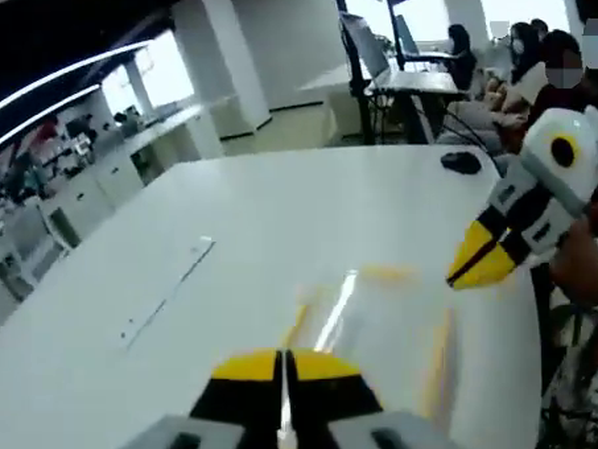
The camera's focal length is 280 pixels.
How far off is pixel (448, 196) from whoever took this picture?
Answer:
48.7 centimetres.
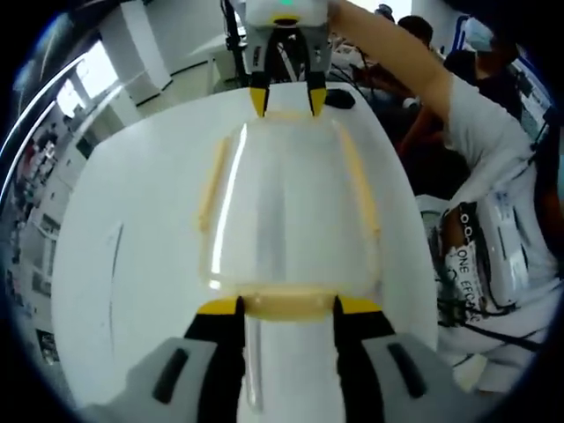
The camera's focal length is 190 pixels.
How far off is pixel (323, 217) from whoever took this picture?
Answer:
24.4 centimetres.
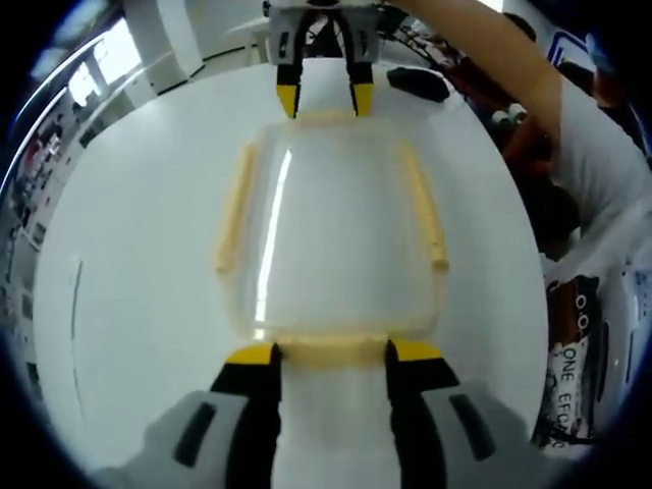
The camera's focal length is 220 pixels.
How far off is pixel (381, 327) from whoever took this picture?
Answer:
12.2 centimetres.
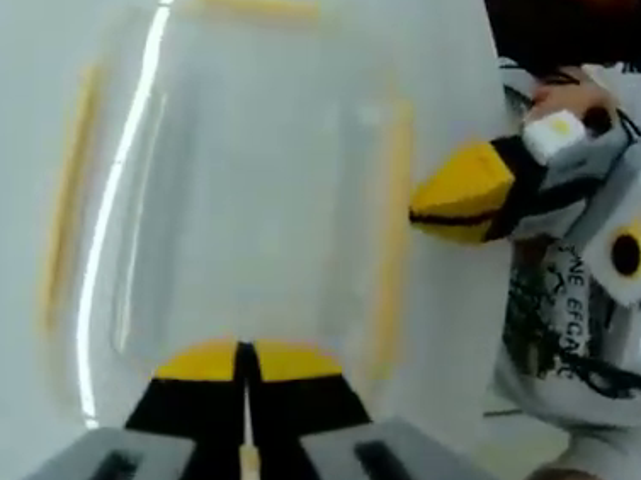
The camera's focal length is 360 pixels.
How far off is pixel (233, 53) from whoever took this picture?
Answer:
20.6 centimetres.
